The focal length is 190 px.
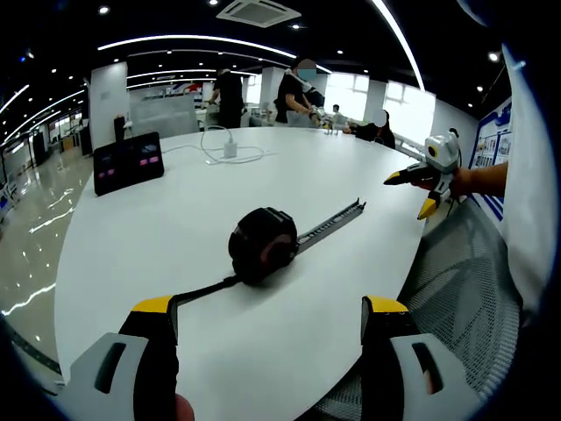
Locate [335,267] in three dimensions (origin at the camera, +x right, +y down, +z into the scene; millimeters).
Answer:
(90, 81, 261)

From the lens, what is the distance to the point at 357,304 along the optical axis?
20.7cm

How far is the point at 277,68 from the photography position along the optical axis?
505.0cm

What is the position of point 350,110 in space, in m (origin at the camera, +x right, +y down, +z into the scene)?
(2.493, -3.407, 5.179)

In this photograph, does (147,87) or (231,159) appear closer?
(231,159)

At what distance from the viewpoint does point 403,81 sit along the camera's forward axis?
3364mm

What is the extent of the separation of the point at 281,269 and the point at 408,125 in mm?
5857

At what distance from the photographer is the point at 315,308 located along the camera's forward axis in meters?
0.202

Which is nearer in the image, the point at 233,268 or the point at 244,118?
the point at 233,268

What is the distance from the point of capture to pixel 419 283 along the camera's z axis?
24.4cm

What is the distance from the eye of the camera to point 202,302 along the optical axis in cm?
19.1

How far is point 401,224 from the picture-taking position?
0.376 metres

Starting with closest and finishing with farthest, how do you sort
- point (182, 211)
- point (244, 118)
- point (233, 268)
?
point (233, 268) < point (182, 211) < point (244, 118)

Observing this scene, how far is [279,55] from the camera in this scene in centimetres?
430.7

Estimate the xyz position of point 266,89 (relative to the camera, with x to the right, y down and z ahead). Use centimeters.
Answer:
(-30.4, -432.6, 545.3)

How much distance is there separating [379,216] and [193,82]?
7.580 m

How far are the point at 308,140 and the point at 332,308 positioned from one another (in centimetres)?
99.4

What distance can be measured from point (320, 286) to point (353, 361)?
4.47 inches

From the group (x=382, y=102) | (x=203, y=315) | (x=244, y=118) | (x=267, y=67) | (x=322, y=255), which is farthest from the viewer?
(x=267, y=67)

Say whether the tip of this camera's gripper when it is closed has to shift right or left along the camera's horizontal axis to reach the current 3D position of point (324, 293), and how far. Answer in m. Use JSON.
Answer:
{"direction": "right", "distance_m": 0.061}

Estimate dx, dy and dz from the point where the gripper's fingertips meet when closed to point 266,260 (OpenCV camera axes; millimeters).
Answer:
(-13, -6, 87)

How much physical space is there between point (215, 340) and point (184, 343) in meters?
0.035

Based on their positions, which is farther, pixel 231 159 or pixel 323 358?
pixel 231 159

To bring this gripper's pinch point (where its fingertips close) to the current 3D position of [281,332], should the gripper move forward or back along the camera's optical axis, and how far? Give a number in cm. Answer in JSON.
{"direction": "forward", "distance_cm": 5.8}

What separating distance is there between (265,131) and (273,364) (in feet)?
3.932

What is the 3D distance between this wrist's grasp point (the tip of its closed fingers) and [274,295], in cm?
10.8

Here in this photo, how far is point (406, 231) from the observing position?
0.354 meters
